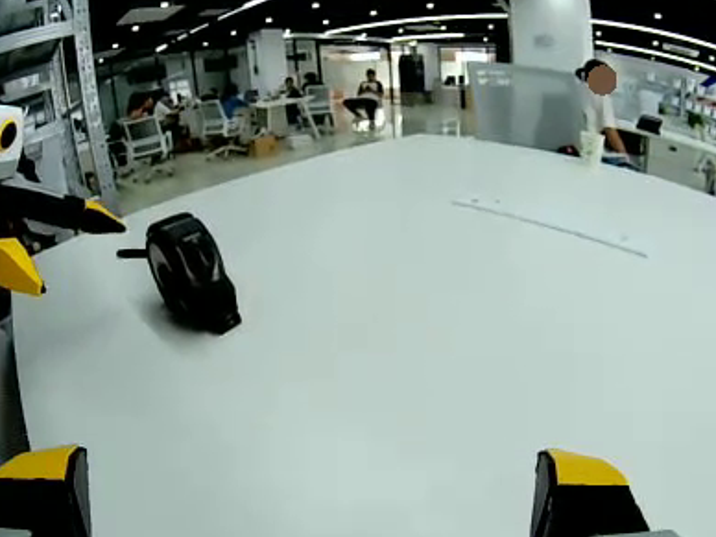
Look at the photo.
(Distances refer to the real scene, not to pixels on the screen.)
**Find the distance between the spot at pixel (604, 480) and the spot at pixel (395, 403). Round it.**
6 inches.

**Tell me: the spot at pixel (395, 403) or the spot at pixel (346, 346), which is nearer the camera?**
The spot at pixel (395, 403).

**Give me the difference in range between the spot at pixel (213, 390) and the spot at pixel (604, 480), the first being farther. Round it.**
6 inches.

